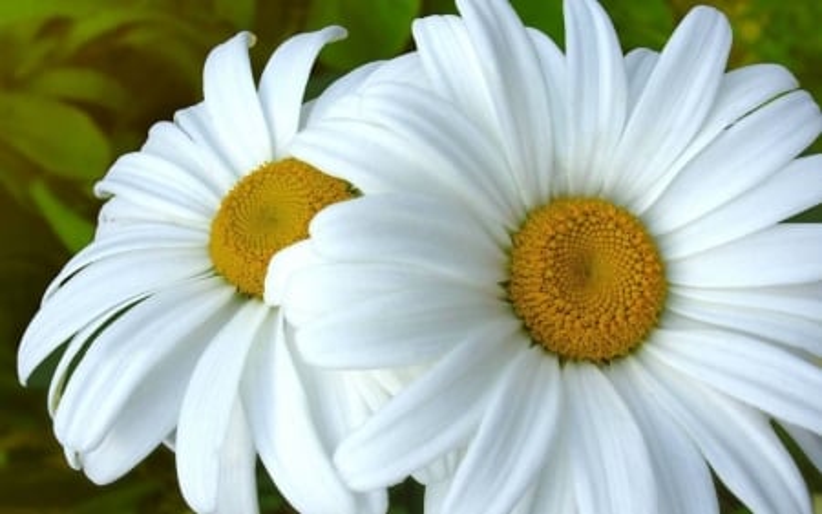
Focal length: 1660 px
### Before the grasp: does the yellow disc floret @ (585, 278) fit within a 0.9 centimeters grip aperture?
No

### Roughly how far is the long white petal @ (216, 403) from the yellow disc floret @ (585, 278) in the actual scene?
Approx. 5 centimeters

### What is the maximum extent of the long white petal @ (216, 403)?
Approx. 3 centimeters

